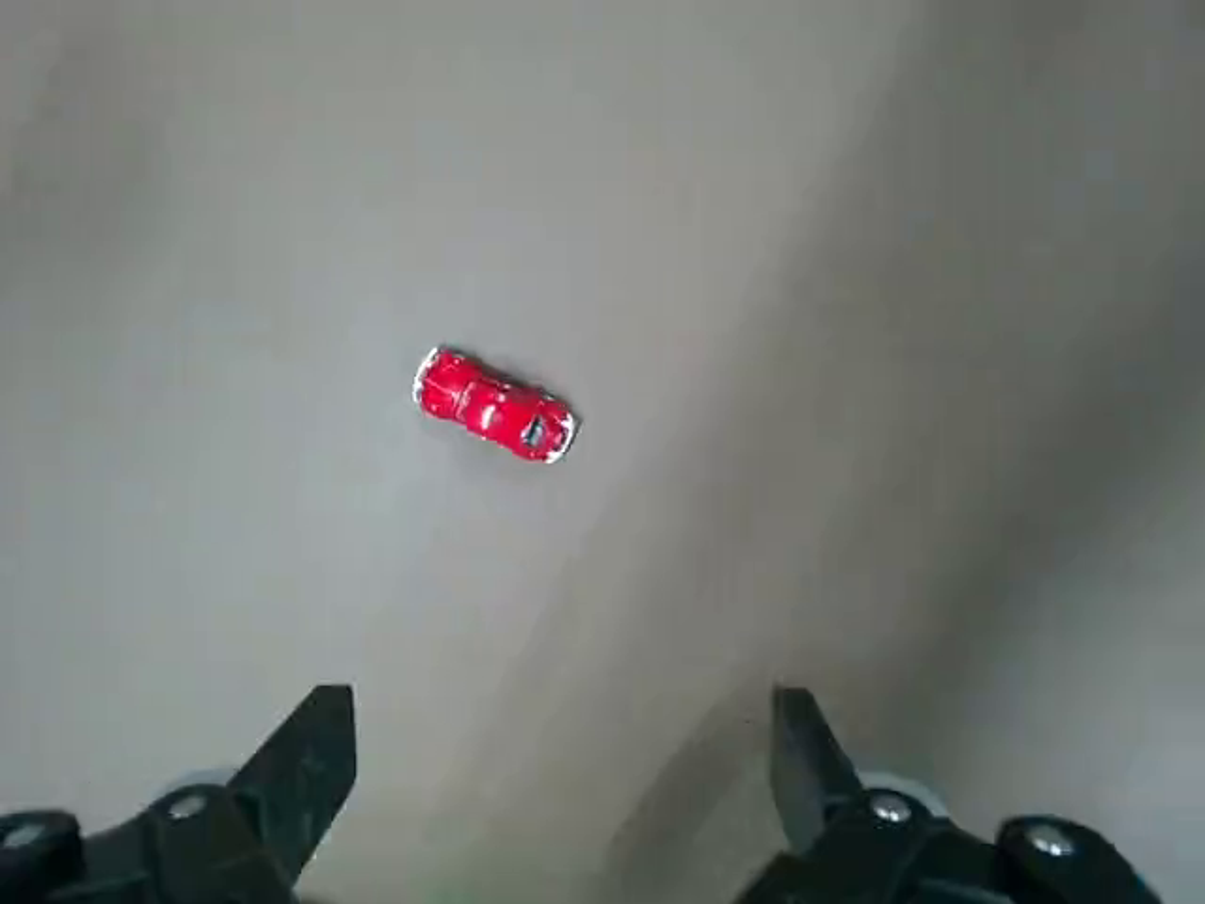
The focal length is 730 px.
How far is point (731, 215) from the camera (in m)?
0.502
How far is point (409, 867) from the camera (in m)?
0.613
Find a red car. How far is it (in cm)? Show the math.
Position in the image: (513, 415)
Edge pixels: (419, 370), (569, 442)
Size in pixels = √((569 - 419)² + (442 - 370)²) = 166 px
True size ≈ 11.7 cm
Distance from the camera = focal length · true size / size in pixels = 730 · 11.7 / 166 = 51.5 cm
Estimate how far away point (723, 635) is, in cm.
56.3
